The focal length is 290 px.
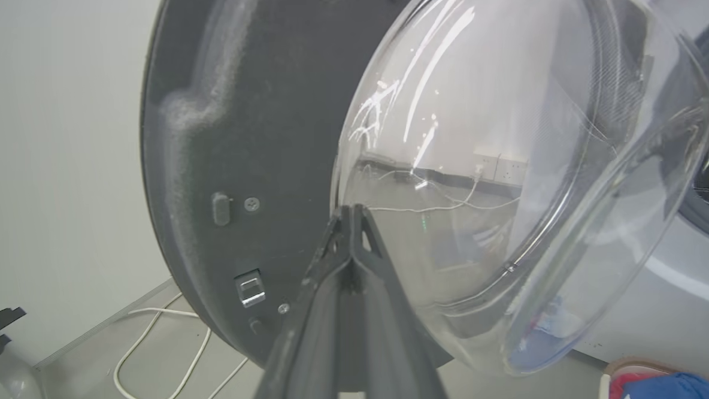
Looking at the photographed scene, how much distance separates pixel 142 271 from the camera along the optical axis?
0.75 meters

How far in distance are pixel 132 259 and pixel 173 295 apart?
18.6 cm

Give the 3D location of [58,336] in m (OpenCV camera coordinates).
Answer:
(-0.661, 0.306, 0.627)

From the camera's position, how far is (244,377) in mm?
626

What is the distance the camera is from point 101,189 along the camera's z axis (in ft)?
1.95

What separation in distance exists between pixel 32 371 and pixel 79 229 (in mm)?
290

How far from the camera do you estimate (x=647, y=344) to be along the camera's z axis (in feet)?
1.49

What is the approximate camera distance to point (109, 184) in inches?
24.08

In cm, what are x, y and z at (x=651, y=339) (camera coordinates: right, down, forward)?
(47.8, 22.6, 44.7)

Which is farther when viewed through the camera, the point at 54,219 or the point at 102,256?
the point at 102,256

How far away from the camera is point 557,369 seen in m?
0.55

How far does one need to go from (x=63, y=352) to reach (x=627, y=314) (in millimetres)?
1144

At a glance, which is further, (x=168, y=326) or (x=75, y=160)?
(x=168, y=326)

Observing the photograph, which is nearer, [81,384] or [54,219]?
[54,219]

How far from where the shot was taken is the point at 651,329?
0.44 m

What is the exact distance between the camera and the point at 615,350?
49.3cm

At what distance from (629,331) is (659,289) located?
0.10m

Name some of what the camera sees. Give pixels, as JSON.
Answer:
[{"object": "white cable", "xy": [119, 365]}]
